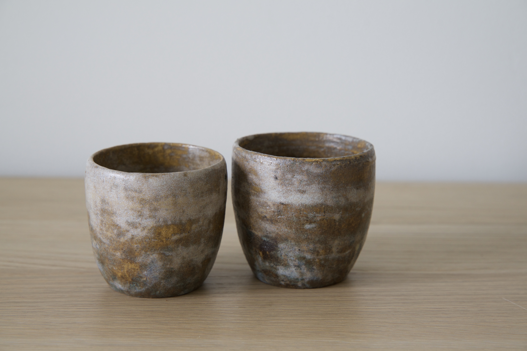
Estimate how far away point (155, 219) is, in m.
0.62
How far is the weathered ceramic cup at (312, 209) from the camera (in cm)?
67.5
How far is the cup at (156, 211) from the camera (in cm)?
65.4
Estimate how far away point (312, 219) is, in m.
0.63
